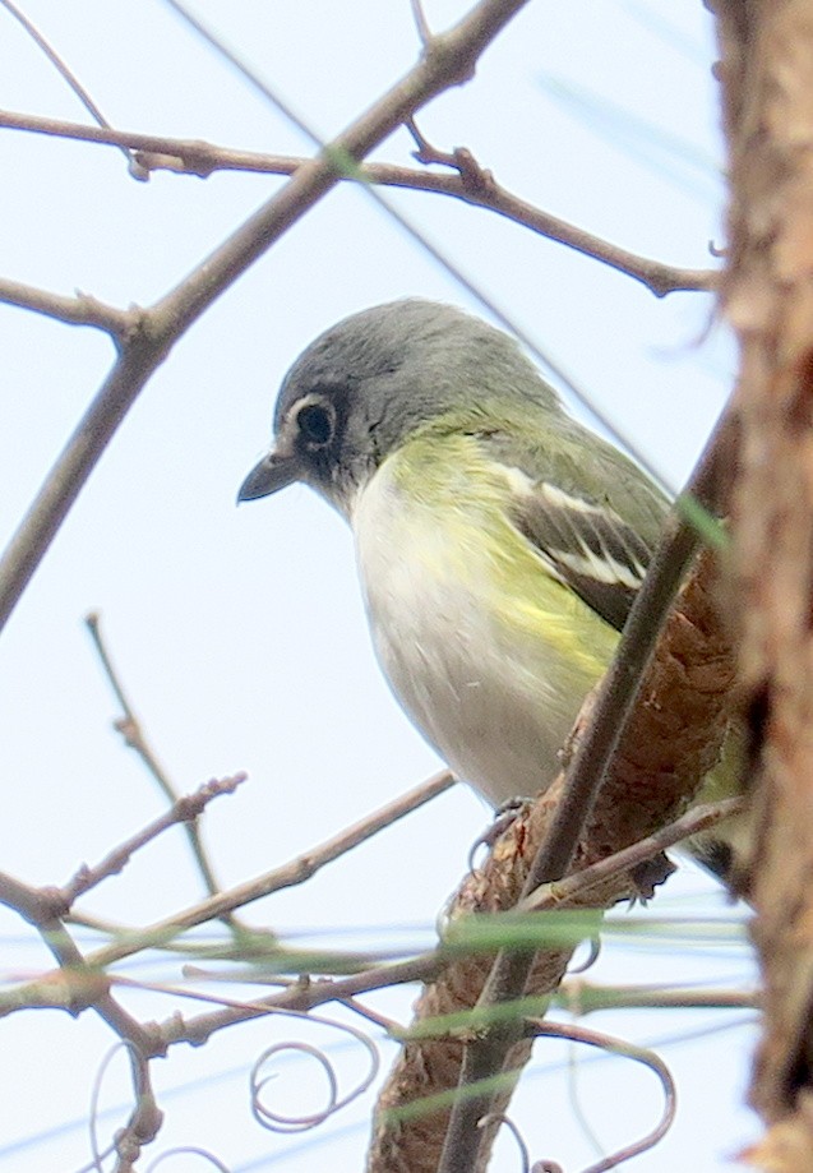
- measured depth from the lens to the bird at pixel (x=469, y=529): 312 millimeters
